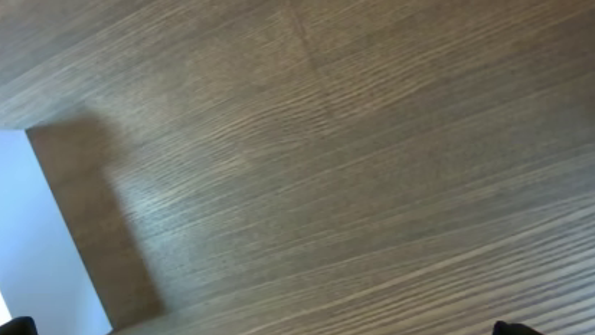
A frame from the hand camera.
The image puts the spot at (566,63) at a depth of 32 centimeters.
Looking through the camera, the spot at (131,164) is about 38 centimeters away.
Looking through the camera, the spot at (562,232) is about 33 centimeters away.
